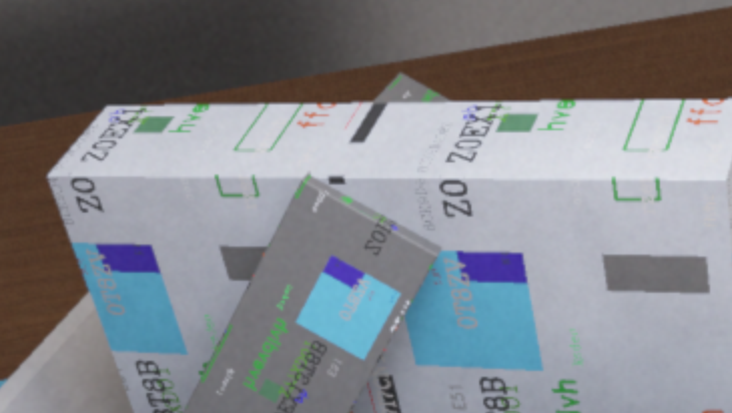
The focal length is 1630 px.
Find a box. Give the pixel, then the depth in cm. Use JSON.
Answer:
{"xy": [522, 299], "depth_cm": 66.1}

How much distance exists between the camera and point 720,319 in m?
0.635

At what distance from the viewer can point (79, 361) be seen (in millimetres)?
878

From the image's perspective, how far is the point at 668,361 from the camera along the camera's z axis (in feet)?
2.148

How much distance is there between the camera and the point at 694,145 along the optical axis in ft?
2.042
